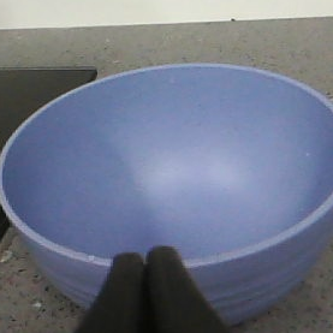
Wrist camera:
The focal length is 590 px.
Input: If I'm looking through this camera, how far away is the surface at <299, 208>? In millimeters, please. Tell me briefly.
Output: Depth: 273 mm.
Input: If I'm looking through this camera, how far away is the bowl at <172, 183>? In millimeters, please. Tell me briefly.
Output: Depth: 320 mm.
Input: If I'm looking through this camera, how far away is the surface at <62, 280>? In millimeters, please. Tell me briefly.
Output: Depth: 216 mm.
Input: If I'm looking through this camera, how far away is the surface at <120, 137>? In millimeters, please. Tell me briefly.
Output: Depth: 314 mm.
